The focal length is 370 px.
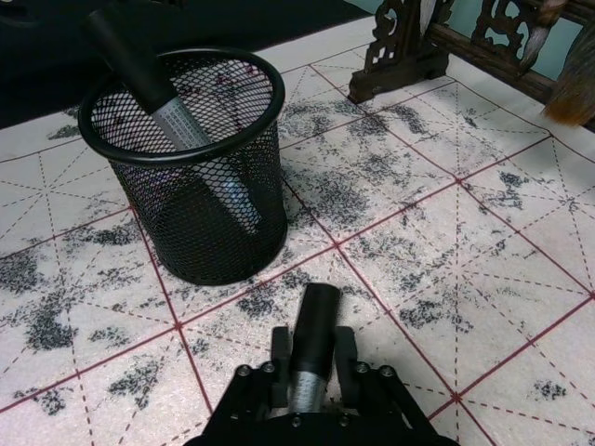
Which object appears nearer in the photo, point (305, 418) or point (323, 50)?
point (305, 418)

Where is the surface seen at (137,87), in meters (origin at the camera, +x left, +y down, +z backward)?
(0.072, -0.061, -0.163)

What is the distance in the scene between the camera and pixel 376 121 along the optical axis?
11.66 inches

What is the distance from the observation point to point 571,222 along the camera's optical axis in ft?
0.739

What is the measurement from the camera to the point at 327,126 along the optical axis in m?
0.293

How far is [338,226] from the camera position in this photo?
230mm

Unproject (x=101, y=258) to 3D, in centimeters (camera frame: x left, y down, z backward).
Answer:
(11.7, 2.1, -21.6)

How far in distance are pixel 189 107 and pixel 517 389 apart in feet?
0.720

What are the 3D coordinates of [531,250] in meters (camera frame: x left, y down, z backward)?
(-0.138, 0.015, -0.213)

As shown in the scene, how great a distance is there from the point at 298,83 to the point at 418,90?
0.354 ft

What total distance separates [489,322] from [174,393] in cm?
16.1

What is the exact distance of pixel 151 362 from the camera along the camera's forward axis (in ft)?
0.585

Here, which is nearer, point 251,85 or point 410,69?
point 251,85

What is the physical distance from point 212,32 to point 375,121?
227mm

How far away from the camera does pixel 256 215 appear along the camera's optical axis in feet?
0.589

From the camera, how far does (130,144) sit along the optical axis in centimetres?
18.4

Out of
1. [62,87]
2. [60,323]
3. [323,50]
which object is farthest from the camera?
[323,50]

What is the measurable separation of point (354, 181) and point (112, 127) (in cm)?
15.2

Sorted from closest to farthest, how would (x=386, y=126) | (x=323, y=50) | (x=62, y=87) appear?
1. (x=386, y=126)
2. (x=62, y=87)
3. (x=323, y=50)

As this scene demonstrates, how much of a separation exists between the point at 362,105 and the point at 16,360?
29.0 centimetres

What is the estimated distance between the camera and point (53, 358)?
0.589ft

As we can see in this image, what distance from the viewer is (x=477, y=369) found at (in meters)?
0.174
